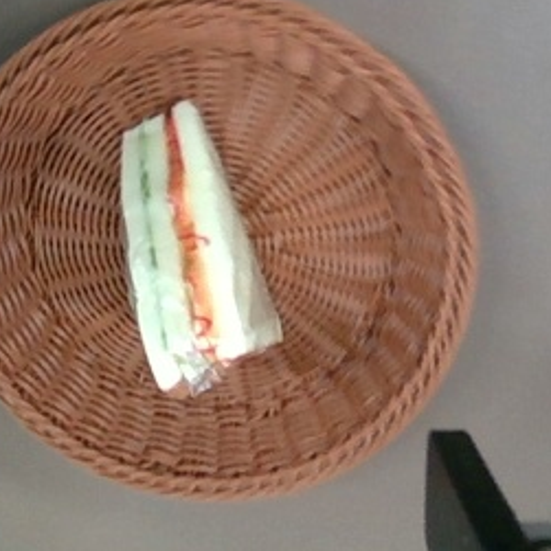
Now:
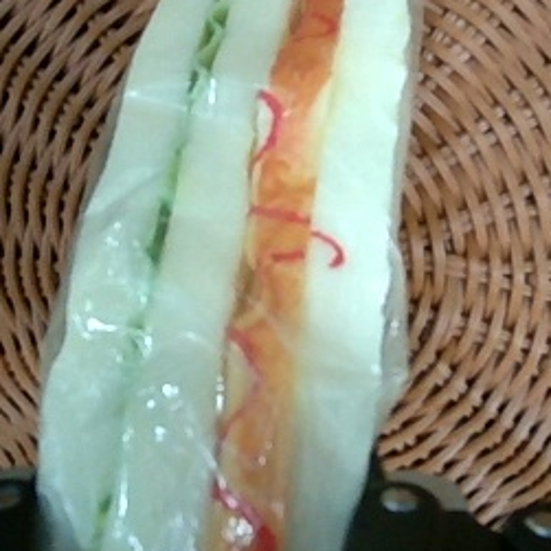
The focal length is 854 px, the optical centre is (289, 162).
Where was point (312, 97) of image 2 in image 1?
[182, 194]
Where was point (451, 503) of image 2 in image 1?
on the gripper
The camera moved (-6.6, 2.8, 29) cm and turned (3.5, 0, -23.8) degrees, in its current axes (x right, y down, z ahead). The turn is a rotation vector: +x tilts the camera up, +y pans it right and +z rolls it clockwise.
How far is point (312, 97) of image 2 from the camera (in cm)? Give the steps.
Same point in image 1: (182, 194)
Lens distortion: small
With the camera's turn undone = (182, 194) rotated by (-3.5, 0, 23.8) degrees = (167, 199)
Shift in x = 167 - 312 = -145 px
Pixels from centre = 167 - 289 = -122 px
Depth = (focal length * move right - pixels from centre * move ahead) / shift = (854 * (-6.6) - (-122) * 29) / (-145) = (-5636.4 - (-3538)) / (-145) = -2098.4 / (-145) = 14.5 cm
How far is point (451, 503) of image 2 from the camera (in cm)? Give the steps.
Same point in image 1: it moves with the camera, so can't triangulate
Depth: about 12.2 cm
